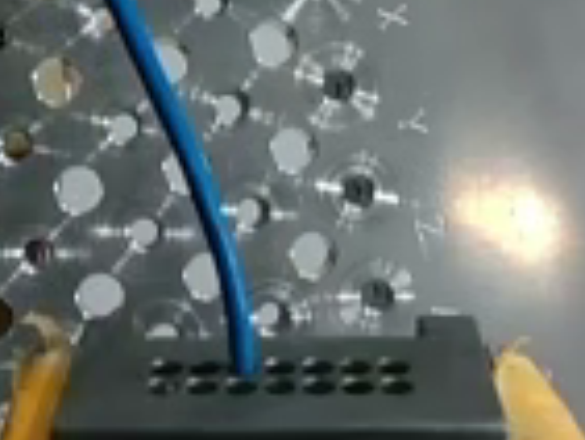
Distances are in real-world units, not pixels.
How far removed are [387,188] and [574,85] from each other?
4.1cm

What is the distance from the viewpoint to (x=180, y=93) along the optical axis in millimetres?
227

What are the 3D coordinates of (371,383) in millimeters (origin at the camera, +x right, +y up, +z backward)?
(7, -15, -112)

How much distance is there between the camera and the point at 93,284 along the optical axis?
0.739ft

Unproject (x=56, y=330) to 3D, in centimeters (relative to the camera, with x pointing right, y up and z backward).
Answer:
(-4.3, -2.0, -22.5)

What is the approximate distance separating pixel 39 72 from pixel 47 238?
3.0 centimetres

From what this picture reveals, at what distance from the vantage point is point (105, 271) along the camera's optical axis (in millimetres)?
226

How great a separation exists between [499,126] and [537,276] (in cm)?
2.9

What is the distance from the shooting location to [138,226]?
8.95 inches

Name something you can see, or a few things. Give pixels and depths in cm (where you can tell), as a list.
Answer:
- black connector [280, 413]: 10.8 cm
- blue cable [151, 47]

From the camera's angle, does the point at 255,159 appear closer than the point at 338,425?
No

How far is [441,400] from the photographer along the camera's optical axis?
10.9 cm

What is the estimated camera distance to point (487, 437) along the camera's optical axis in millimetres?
106

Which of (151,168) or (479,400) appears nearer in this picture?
(479,400)

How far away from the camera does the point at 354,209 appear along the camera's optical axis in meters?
0.23

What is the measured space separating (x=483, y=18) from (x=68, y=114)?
0.08m

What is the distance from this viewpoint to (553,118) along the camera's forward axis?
0.779ft
